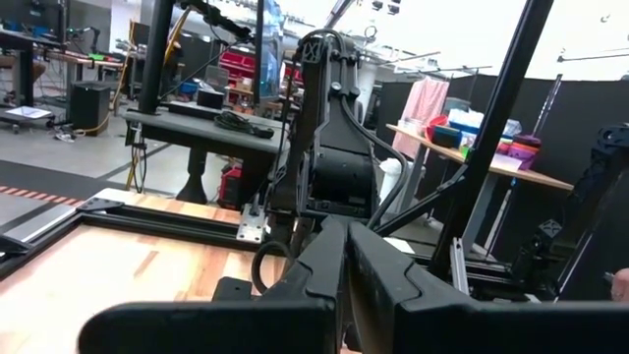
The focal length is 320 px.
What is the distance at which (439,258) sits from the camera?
688 mm

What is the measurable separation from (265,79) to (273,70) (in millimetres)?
143

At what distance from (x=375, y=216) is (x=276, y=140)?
0.728 m

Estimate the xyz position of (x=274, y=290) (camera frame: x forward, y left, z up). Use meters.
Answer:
(0.063, 0.008, -0.022)

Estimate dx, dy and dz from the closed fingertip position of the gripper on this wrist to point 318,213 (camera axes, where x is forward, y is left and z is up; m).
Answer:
(0.184, 0.009, -0.012)

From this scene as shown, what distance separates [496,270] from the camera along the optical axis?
0.772 metres

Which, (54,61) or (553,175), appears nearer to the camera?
(553,175)

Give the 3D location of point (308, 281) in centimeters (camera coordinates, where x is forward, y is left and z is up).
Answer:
(6.5, 0.2, -2.1)

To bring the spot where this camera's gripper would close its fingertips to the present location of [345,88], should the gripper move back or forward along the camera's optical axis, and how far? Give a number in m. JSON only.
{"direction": "forward", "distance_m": 0.281}

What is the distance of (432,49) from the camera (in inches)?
184.00

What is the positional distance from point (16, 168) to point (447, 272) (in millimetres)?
3275

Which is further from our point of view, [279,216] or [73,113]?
[73,113]

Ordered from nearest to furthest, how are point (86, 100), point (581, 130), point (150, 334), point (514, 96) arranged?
1. point (150, 334)
2. point (514, 96)
3. point (581, 130)
4. point (86, 100)

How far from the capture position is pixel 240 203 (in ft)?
3.173

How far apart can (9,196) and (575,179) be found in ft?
12.755

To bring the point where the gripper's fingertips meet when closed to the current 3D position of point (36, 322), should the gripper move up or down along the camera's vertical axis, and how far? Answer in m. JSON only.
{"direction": "down", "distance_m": 0.146}

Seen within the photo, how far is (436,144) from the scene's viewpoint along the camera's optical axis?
247.6 cm

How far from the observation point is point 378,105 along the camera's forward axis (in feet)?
16.822

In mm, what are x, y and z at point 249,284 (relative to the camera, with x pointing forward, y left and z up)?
(372, 80, -122)

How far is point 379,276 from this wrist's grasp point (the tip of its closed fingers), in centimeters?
4.0

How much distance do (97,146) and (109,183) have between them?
1.073 meters

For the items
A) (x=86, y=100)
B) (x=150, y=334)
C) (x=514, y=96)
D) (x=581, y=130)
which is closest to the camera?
(x=150, y=334)

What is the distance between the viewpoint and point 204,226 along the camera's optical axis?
0.651 m

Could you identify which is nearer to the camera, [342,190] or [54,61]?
[342,190]

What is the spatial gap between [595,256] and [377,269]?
275.8 cm

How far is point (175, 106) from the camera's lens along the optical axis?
1050 millimetres

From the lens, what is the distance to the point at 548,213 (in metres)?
2.394
